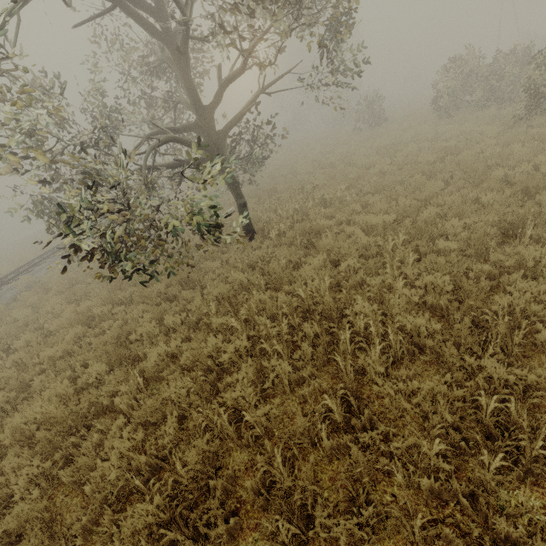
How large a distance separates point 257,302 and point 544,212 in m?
6.18

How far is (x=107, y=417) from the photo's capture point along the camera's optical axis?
5090mm

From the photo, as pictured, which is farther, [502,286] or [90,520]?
[502,286]

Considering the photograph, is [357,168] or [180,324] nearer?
[180,324]

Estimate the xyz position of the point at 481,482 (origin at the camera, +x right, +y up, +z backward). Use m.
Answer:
(2.07, -2.08, -2.71)

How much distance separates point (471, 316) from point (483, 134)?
12659 mm

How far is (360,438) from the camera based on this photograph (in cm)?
319

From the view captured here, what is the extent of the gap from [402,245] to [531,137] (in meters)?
7.92

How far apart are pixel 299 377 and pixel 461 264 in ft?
12.6

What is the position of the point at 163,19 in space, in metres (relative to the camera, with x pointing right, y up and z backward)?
(-3.02, 7.00, -7.53)

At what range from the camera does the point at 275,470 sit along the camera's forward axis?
10.3 feet

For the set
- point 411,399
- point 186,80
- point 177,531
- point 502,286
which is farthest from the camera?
point 186,80

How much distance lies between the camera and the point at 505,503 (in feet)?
8.65

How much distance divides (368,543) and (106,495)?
335 cm

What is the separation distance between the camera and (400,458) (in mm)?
3213

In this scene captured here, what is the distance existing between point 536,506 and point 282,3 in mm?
8642

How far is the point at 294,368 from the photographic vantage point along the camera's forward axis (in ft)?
15.7

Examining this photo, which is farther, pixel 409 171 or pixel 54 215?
pixel 409 171

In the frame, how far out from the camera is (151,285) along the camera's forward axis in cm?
927

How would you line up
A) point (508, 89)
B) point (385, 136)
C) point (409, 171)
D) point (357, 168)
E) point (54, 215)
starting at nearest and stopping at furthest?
1. point (54, 215)
2. point (409, 171)
3. point (357, 168)
4. point (508, 89)
5. point (385, 136)

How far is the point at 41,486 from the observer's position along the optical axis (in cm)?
420
